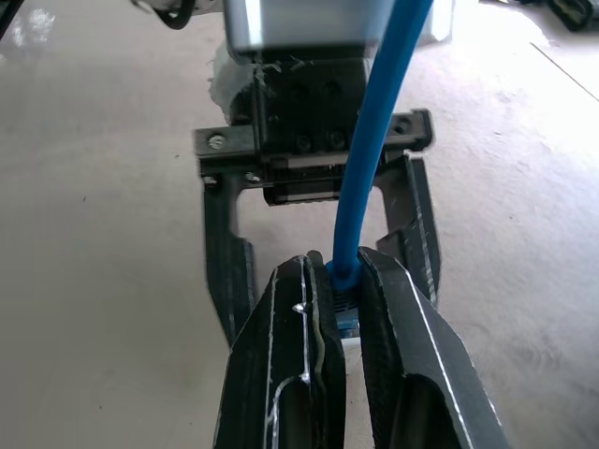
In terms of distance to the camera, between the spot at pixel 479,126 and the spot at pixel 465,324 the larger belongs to the spot at pixel 479,126.
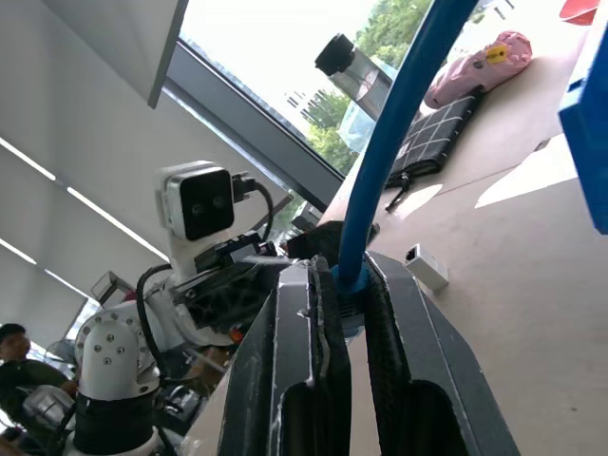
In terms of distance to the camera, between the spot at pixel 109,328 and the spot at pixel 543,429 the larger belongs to the spot at pixel 109,328.
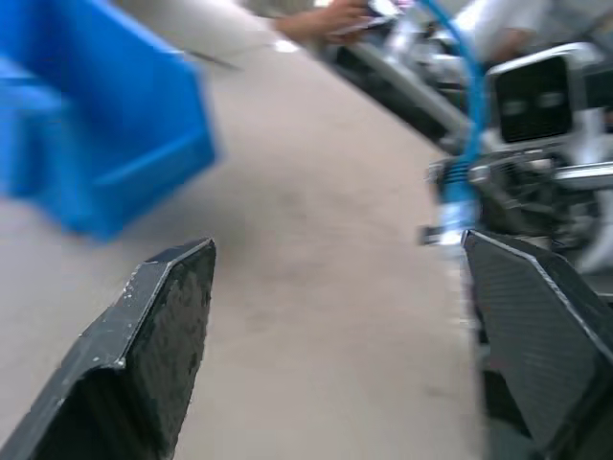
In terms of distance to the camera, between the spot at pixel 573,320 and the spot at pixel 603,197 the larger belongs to the spot at pixel 603,197.
